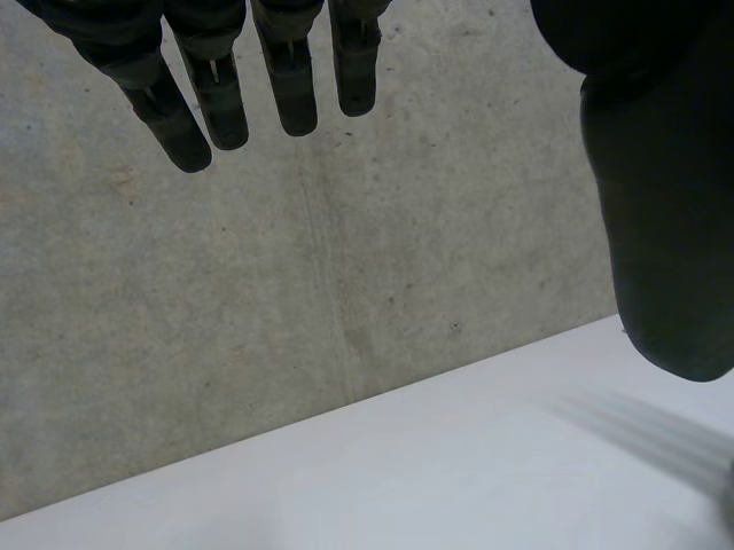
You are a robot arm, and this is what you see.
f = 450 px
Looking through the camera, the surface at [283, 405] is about 70.2cm away.
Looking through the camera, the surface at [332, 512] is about 49.0cm away.
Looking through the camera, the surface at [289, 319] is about 69.0cm away.
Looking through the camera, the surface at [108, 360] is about 60.9cm away.
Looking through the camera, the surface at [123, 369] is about 61.6cm away.
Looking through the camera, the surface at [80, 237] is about 58.1cm away.
